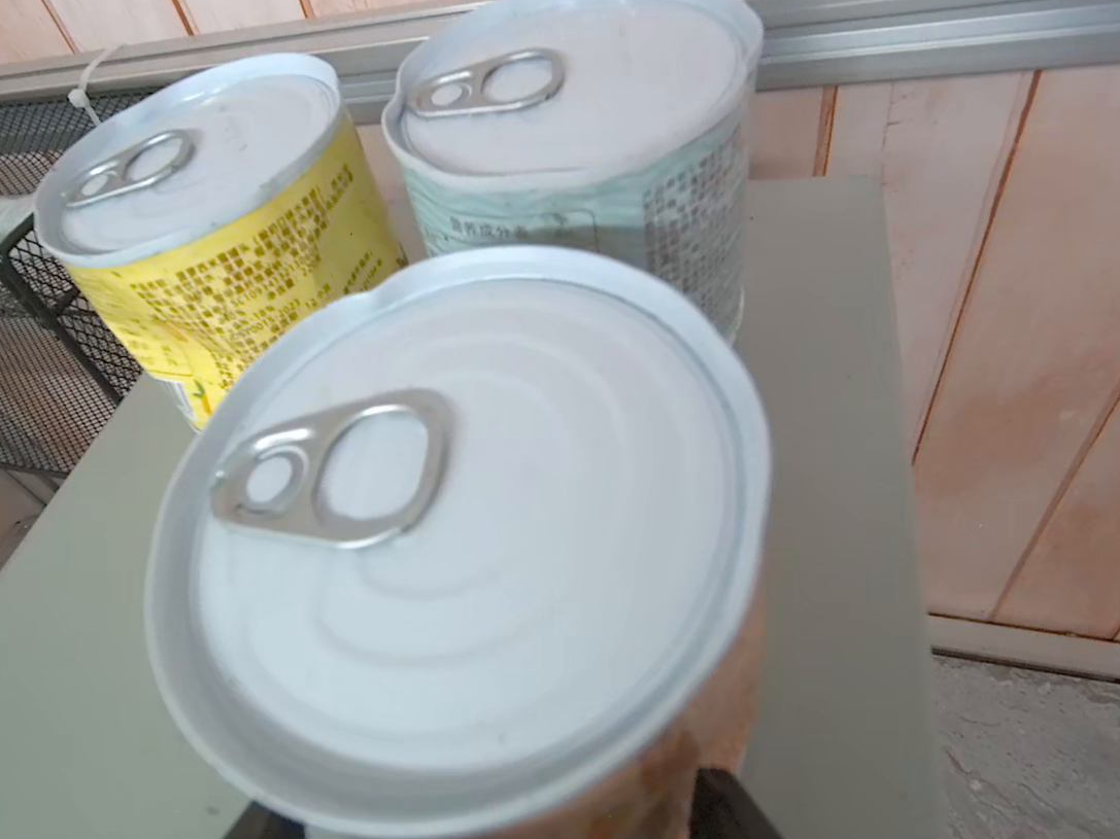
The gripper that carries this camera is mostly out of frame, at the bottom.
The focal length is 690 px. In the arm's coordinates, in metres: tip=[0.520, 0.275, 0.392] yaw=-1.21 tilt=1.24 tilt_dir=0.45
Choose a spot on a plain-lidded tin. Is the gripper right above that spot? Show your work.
Plain-lidded tin: pixel (456, 617)
Going straight down, the gripper lands at: (479, 813)
Gap right in the picture ≈ 0.007 m (measured parallel to the ground, though from here the point appears left of the landing spot)
Gap up in the picture ≈ 0.008 m
Picture right, in the arm's axes = (cos(yaw), sin(yaw)) = (cos(-1.21), sin(-1.21)) = (0.353, -0.936)
Picture up, in the arm's axes = (-sin(yaw), cos(yaw)) = (0.936, 0.353)
Move = gap right × picture right + gap up × picture up = 0.007 × (0.353, -0.936) + 0.008 × (0.936, 0.353) = (0.010, -0.004) m
Goal = tip + move = (0.520, 0.275) + (0.010, -0.004) = (0.530, 0.271) m
Length of the move = √(0.010² + (-0.004)²) = 0.011 m
Lined up (within 0.02 m)? 0.011 < 0.02, so yes
